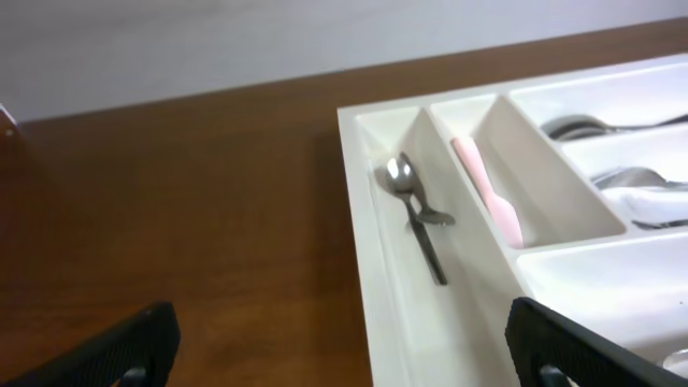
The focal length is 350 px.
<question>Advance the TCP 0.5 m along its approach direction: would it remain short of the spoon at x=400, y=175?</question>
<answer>no</answer>
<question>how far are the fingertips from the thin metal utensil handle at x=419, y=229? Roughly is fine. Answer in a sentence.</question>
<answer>From the fingertips, the distance to the thin metal utensil handle at x=419, y=229 comes to 0.21 m.</answer>
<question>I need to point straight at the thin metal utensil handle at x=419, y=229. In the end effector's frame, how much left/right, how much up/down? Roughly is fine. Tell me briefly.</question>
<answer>You'd move 0.06 m right and 0.09 m down.</answer>
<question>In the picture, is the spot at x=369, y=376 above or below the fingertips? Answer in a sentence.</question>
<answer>In the picture, the spot at x=369, y=376 is below the fingertips.</answer>
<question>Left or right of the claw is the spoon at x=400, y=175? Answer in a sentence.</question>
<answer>Horizontally, the spoon at x=400, y=175 is offset from the gripper to the right.</answer>
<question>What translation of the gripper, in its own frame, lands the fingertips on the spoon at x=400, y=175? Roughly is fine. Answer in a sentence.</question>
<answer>The gripper should go 0.05 m right, 0.06 m down and 0.24 m forward.</answer>
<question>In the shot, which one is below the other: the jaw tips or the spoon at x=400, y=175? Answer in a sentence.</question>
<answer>The jaw tips appear below the spoon at x=400, y=175 in the shot.</answer>
